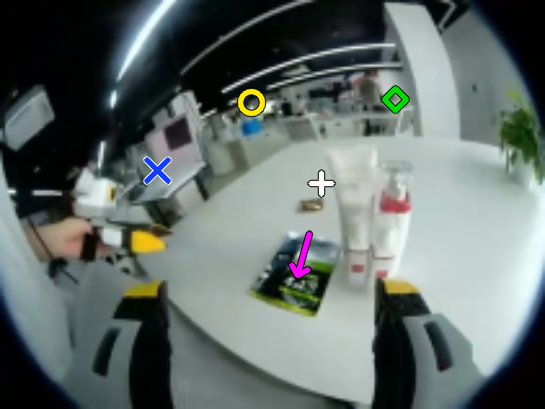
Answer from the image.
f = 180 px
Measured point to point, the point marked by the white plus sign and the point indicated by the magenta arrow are 0.362 m apart.
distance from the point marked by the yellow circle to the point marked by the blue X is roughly 4.309 m
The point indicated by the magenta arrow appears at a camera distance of 0.272 m.
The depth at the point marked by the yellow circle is 4.263 m.
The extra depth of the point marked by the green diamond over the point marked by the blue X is 2.386 m.
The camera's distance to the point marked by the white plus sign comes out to 0.560 m.
